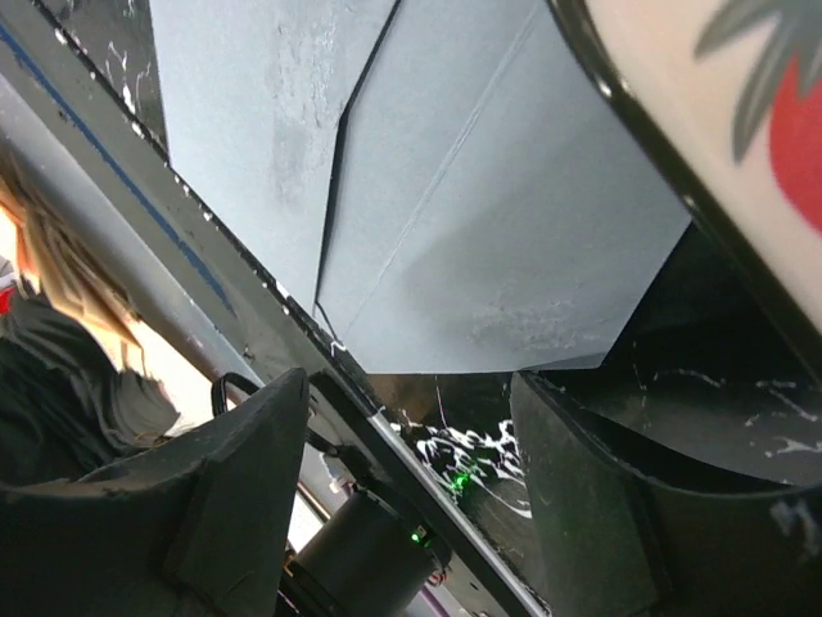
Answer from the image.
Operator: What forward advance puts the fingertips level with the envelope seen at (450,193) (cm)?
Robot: 2.0 centimeters
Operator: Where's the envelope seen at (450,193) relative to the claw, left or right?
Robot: right
